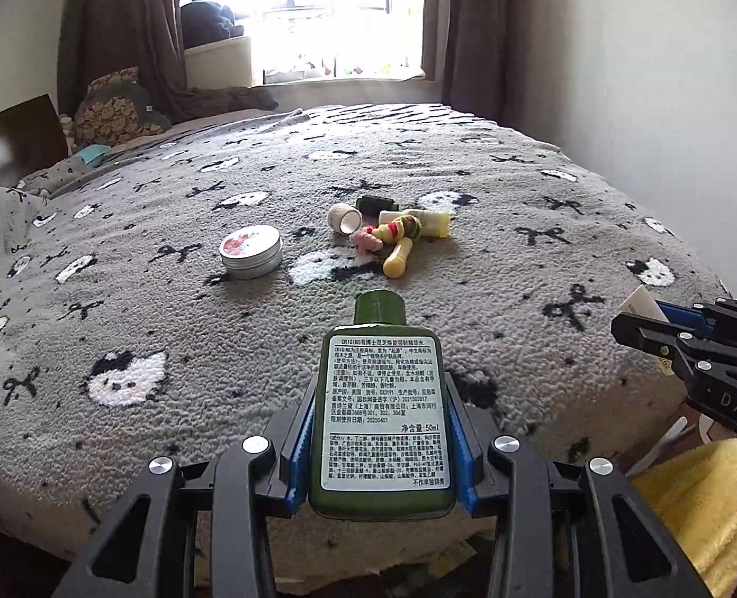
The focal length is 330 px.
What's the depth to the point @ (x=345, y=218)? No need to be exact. 363 mm
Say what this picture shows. A gripper holds a green bottle with a printed label in front of a bed with a few small items lying on its patterned blanket.
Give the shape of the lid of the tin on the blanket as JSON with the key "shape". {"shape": "round"}
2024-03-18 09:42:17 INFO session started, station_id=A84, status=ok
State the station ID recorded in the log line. The station ID is A84.
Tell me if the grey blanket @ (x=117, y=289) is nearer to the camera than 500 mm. yes
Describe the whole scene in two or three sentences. A bed covered with a fluffy grey blanket, patterned with white cat faces and dark bows, fills most of the view, with a bright window and dark curtains behind it. A round tin and a small cluster of colourful items lie on the blanket. In the foreground, black gripper jaws with blue pads hold a green bottle, and part of another black gripper shows at the right.
